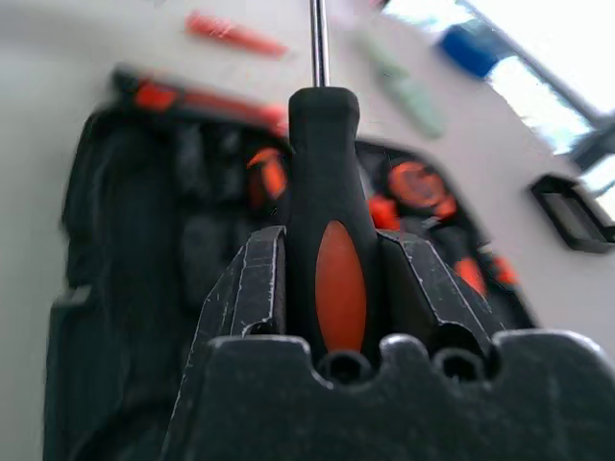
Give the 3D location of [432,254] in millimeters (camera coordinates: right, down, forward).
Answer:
(27, 6, 82)

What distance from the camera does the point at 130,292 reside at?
0.17 m

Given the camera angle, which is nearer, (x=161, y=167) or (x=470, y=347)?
(x=470, y=347)

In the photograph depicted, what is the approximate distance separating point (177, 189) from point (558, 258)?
1.263 feet

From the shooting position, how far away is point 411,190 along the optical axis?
0.998ft

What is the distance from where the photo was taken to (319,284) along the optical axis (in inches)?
3.33

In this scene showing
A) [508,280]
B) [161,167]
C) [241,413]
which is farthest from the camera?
[508,280]

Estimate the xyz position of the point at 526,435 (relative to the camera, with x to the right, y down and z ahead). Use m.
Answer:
(0.027, 0.026, 0.047)

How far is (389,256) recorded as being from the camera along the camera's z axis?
0.09 metres

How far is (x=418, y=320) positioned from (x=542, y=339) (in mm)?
19

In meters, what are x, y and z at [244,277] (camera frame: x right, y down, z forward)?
(-0.012, 0.010, 0.074)

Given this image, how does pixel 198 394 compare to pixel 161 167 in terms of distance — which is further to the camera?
pixel 161 167

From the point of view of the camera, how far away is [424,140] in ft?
1.40

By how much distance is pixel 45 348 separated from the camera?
163 mm

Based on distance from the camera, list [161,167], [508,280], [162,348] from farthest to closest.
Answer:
[508,280] > [161,167] > [162,348]

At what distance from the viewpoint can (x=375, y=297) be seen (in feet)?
0.28

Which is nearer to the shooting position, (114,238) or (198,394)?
(198,394)

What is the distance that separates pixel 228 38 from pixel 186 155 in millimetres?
199

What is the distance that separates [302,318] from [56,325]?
119 mm

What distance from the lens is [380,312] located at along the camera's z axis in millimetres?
83

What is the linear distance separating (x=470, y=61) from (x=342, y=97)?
2.180 ft

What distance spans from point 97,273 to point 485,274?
0.25m

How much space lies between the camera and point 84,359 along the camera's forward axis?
14.6cm
